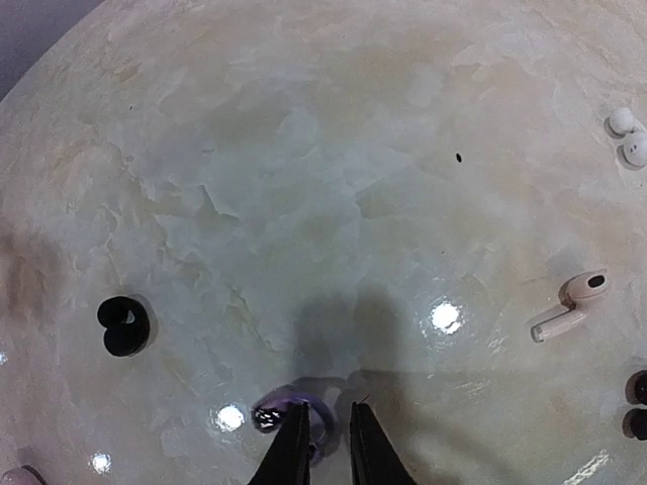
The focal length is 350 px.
Q1. Sliding the white stemmed earbud at pixel (587, 287) straight sideways out of the frame, which way is the shorter trip, right or left?
A1. Right

Q2. If the white stemmed earbud at pixel (587, 287) were perfectly sharp in this shot, would any blur on the black earbud at pixel (122, 315) come from it being behind the focus or in front of the focus?
A2. Behind the focus

Q3. Turning the photo upside down by spinning it 180 degrees, on which side would the black earbud at pixel (122, 315) appear, right or left?
A3. Right

Q4. To tow the white stemmed earbud at pixel (587, 287) farther from the black earbud at pixel (122, 315), which way should the robot drag it, left or right?
A4. Right

